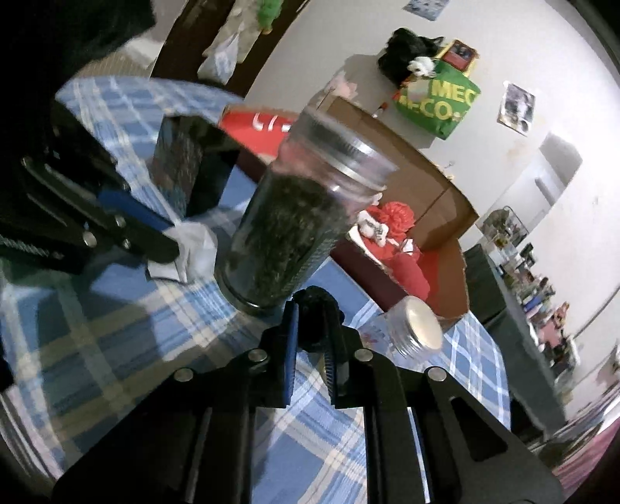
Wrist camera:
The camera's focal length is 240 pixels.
Given 8 cm, is the tissue near (200, 248) nearer the camera than that? (Y/N)
Answer: N.
Given 7.6 cm, is pixel (245, 249) nearer the camera than that? (Y/N)
Answer: N.
Given 20 cm, is pixel (274, 176) nearer the camera than that? (Y/N)
Answer: Y.
Given 6 cm, is the small lidded jar near (417, 326) nearer the camera than that? (Y/N)
Answer: N.
Given 91 cm, is pixel (425, 202) nearer the camera than that? (Y/N)
Answer: Y.
Given 25 cm, is pixel (155, 176) nearer the camera than that? (Y/N)
Answer: Y.
what depth is pixel (188, 126) at
Answer: 15.4 cm.
